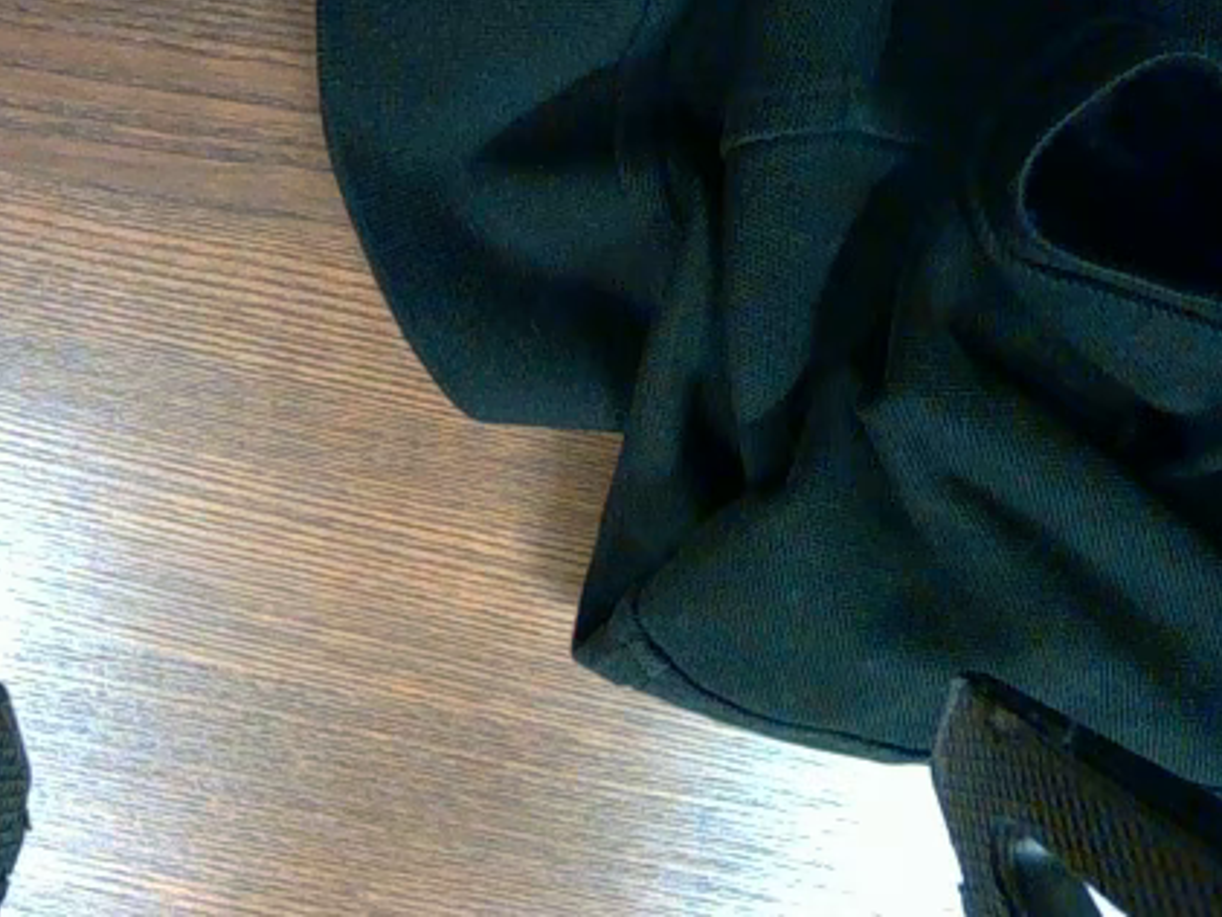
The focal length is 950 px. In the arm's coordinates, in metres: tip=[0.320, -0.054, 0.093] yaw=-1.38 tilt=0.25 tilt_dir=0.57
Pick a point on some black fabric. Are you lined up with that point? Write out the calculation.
Black fabric: at (875, 178)
Where the gripper would land: (529, 448)
Gap right in the picture ~ 0.056 m
Gap up in the picture ~ 0.054 m
Picture right, in the arm's axes = (cos(yaw), sin(yaw)) = (cos(-1.38), sin(-1.38)) = (0.190, -0.982)
Picture up, in the arm's axes = (-sin(yaw), cos(yaw)) = (0.982, 0.190)
Move = gap right * picture right + gap up * picture up = 0.056 * (0.190, -0.982) + 0.054 * (0.982, 0.190) = (0.064, -0.045) m
Target = tip + move = (0.320, -0.054) + (0.064, -0.045) = (0.384, -0.099) m
Length of the move = sqrt(0.064**2 + (-0.045)**2) = 0.078 m
Lined up (within 0.02 m)? 0.078 >= 0.02, so no
